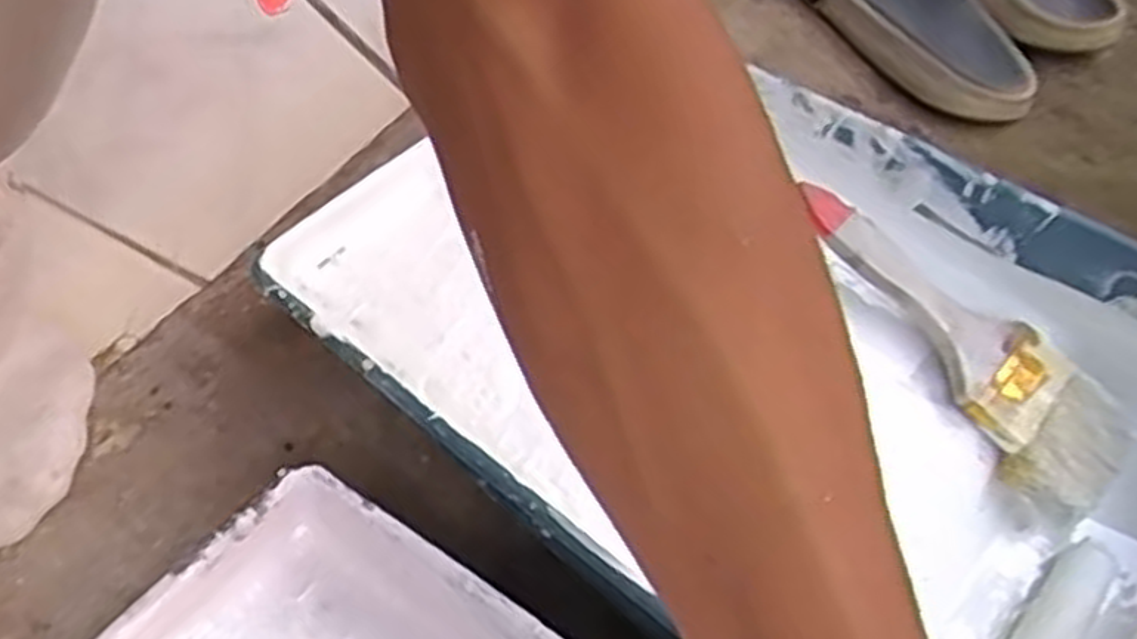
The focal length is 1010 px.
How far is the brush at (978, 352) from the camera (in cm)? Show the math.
Edge pixels: (799, 188), (1114, 476)
Real span across the line of sight ≈ 19.3 cm
Span in pixels = √((1114 − 799)² + (476 − 188)²) = 427 px
Distance = focal length × real span ÷ span in pixels = 1010 × 19.3 ÷ 427 = 45.7 cm
